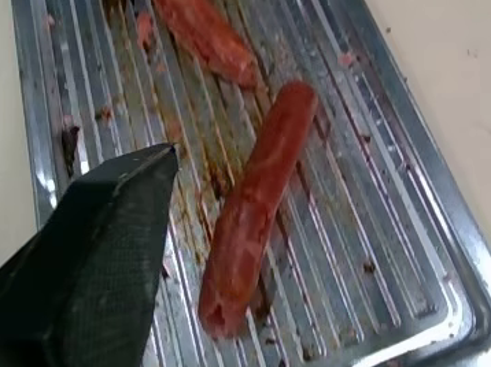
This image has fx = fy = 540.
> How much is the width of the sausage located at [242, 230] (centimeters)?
1.8
